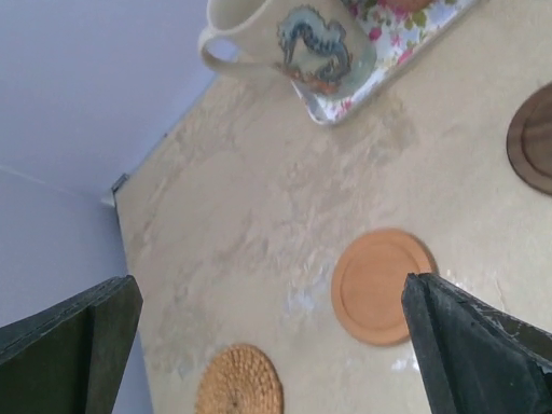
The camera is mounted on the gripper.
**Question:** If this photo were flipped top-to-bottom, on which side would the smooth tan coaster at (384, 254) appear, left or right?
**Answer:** right

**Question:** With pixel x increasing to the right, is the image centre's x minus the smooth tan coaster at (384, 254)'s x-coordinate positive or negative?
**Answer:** negative

